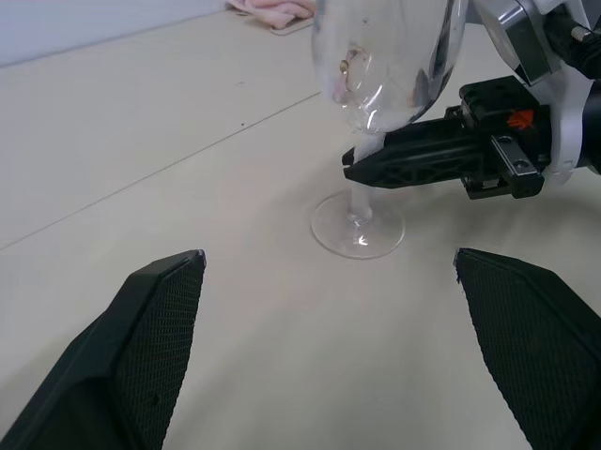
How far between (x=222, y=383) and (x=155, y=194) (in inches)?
6.70

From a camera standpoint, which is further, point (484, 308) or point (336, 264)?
point (336, 264)

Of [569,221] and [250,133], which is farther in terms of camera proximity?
[250,133]

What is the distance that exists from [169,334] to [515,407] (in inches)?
2.87

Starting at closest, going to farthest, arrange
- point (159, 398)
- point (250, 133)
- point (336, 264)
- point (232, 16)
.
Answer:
point (159, 398)
point (336, 264)
point (250, 133)
point (232, 16)

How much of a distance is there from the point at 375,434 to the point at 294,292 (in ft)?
0.279

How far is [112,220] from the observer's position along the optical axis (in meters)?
0.268

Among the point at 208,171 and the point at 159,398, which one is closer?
the point at 159,398

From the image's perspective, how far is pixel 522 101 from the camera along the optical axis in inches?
7.47

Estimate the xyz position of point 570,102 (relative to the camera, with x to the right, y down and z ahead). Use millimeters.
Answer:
(129, -60, 172)

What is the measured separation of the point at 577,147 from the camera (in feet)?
0.594

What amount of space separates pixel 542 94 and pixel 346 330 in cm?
15.8

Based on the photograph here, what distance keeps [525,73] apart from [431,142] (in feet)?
0.172

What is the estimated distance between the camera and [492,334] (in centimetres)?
8.5

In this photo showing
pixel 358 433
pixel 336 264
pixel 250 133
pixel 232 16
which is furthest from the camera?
pixel 232 16

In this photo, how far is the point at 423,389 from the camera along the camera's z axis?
0.545 ft

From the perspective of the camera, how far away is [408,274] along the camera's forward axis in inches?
8.45

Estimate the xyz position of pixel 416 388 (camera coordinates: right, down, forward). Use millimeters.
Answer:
(53, 72, 167)

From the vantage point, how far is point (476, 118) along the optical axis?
0.191m

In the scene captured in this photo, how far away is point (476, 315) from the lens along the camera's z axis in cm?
9.2

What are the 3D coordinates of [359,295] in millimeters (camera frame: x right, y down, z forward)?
(34, 37, 208)

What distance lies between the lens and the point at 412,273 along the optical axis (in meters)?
0.215

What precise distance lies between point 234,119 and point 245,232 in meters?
0.162
